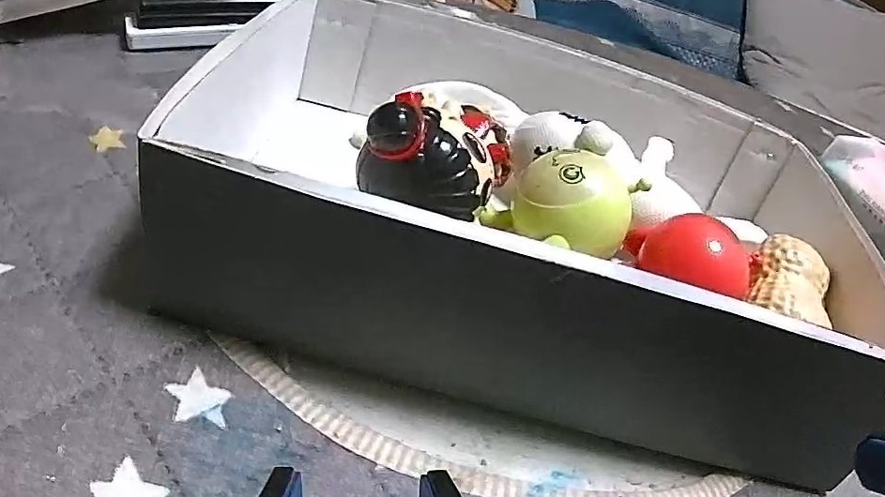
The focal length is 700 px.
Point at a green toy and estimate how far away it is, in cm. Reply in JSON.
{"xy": [572, 202], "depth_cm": 25.0}
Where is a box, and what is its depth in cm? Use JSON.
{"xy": [264, 239], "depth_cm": 20.5}
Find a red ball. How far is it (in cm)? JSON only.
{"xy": [692, 248], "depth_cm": 25.2}
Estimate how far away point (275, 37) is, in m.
0.30
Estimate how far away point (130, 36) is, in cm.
38.5
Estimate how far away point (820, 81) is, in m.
1.57
